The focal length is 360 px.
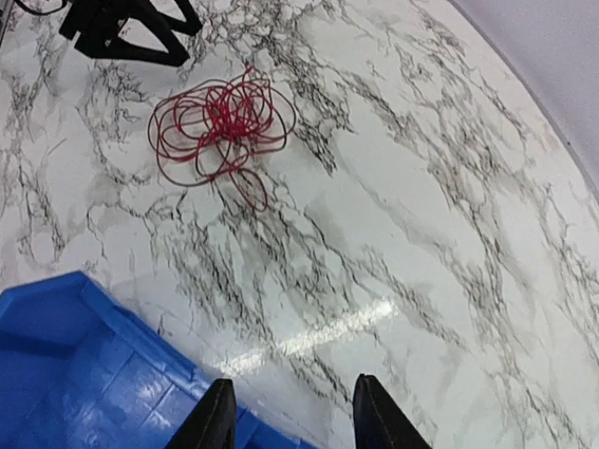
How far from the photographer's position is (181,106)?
13.90 inches

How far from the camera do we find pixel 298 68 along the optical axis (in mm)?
384

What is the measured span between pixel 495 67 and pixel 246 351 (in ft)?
1.535

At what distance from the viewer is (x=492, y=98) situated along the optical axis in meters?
0.395

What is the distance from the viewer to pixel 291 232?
312mm

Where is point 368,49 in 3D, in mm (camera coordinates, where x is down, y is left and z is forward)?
(-214, -85, 406)

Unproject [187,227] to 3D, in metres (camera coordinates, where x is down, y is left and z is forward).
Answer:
(0.003, 0.097, 0.306)

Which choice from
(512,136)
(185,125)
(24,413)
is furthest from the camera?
(512,136)

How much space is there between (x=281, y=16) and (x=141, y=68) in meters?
0.191

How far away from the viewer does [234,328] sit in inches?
10.98

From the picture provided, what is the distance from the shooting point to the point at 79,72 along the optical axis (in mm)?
367

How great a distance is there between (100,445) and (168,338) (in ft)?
0.369

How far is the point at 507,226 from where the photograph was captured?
330mm

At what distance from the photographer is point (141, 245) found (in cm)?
29.7

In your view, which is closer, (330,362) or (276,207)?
(330,362)

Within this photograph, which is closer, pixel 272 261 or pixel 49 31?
pixel 272 261

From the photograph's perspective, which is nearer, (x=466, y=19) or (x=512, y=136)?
(x=512, y=136)

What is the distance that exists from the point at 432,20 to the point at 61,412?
0.633 metres

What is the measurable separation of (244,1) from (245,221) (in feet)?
1.059

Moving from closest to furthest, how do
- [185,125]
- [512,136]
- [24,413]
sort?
[24,413], [185,125], [512,136]

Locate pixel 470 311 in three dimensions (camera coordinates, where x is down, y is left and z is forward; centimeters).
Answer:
(7.8, -15.3, 29.6)

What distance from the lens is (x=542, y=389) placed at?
271mm

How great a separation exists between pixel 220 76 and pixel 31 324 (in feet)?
1.009
